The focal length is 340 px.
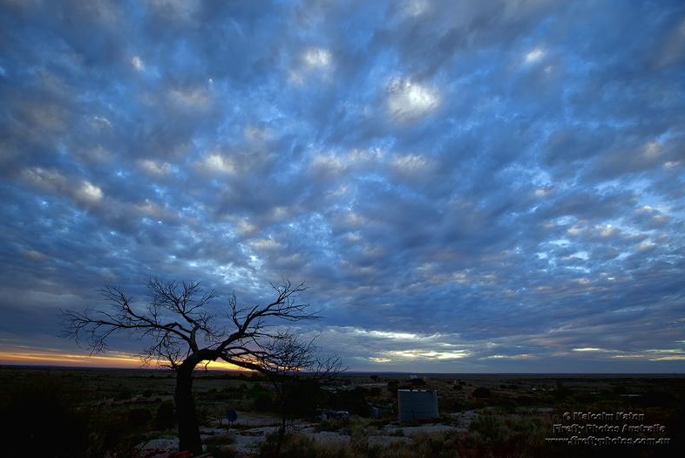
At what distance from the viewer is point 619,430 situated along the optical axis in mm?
12374

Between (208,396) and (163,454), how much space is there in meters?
34.4

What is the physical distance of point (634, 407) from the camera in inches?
813

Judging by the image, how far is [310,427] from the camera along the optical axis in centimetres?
2264

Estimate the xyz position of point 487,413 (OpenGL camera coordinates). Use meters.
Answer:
(11.22, -14.40, -26.00)

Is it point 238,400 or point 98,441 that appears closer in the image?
point 98,441

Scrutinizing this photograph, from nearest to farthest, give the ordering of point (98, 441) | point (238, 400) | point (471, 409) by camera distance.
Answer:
point (98, 441), point (471, 409), point (238, 400)

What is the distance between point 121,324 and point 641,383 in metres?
107

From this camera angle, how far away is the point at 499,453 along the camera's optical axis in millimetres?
12840

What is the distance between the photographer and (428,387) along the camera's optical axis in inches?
1890

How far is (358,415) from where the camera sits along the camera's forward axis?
1105 inches

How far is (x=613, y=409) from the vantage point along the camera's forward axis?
17.2 m

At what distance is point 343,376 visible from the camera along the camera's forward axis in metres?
11.3

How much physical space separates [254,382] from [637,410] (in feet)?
216

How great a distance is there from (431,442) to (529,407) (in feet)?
79.1

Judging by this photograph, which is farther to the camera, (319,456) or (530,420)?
(530,420)

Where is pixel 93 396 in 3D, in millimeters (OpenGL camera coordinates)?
(-26755, -18216, -35869)

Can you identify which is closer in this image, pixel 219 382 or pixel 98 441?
pixel 98 441

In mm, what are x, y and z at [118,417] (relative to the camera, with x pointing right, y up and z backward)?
(-5620, -4766, -8355)

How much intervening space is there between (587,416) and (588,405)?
337 inches

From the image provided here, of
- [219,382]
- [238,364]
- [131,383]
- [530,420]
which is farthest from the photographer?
[219,382]

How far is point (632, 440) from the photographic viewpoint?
10659 mm

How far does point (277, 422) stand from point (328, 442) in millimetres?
15854
